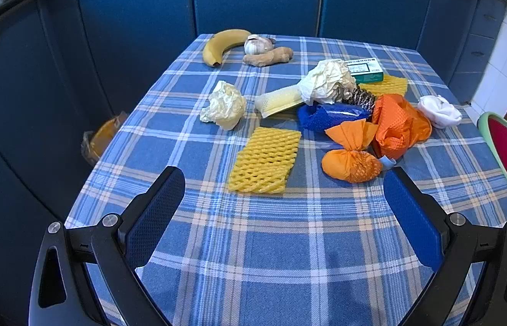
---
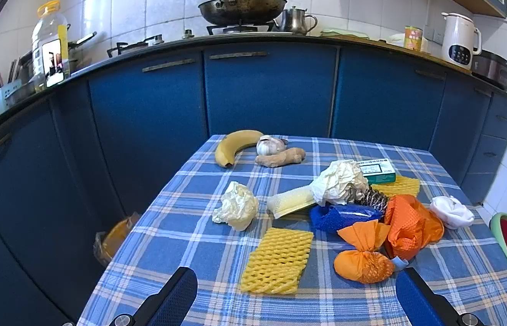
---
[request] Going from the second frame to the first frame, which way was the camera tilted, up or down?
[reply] down
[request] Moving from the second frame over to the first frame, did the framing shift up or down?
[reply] down
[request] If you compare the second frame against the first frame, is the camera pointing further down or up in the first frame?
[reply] down
